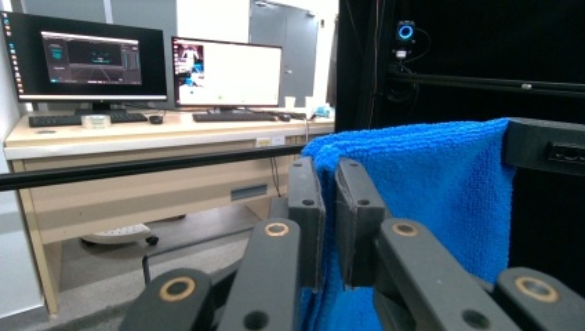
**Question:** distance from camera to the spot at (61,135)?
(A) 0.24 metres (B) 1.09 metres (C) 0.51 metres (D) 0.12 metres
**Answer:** B

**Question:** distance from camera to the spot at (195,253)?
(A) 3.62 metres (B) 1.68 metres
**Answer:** B

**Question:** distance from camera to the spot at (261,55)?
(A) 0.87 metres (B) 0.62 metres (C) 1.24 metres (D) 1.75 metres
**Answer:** D

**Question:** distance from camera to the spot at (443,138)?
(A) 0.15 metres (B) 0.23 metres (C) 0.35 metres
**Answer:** A

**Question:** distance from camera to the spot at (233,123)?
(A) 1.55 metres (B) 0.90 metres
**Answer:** A

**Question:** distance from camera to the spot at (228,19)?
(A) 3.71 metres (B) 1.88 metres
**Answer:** A

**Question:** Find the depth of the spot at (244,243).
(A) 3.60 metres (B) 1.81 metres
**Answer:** B

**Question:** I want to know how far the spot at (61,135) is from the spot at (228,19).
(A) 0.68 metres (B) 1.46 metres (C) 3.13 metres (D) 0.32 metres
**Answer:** C

